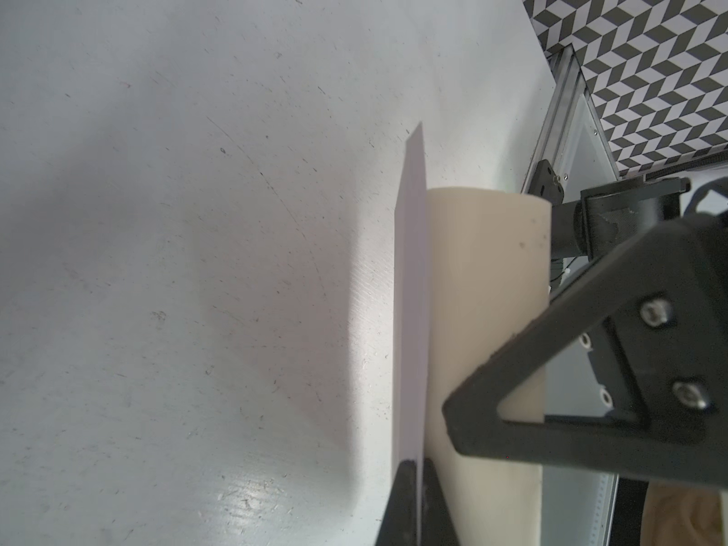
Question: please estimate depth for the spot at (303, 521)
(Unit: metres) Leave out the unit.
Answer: 0.208

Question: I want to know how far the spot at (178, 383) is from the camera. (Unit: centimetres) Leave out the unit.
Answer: 17.0

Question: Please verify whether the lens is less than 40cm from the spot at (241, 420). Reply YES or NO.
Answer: YES.

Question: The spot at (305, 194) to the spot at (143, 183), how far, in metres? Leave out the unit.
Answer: 0.089

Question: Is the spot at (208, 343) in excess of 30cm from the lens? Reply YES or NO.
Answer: NO.

